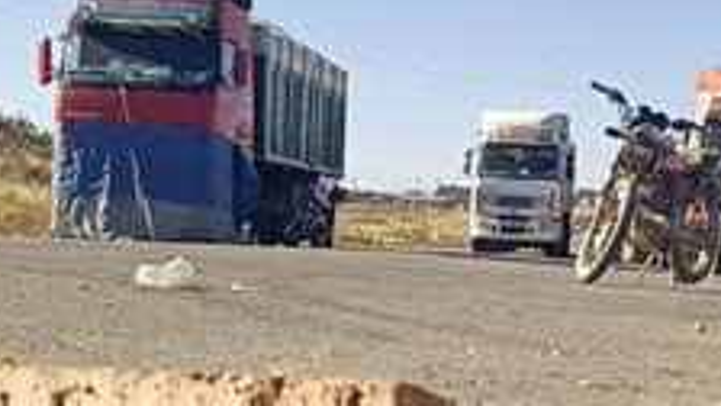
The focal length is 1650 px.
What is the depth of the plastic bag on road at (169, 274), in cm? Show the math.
Edges: (133, 273), (196, 273)
Physical span: about 30.2 cm
Span in pixels = 196 - 133 = 63 px
Distance from the camera = focal length * physical span / span in pixels = 1650 * 30.2 / 63 = 791.0 cm
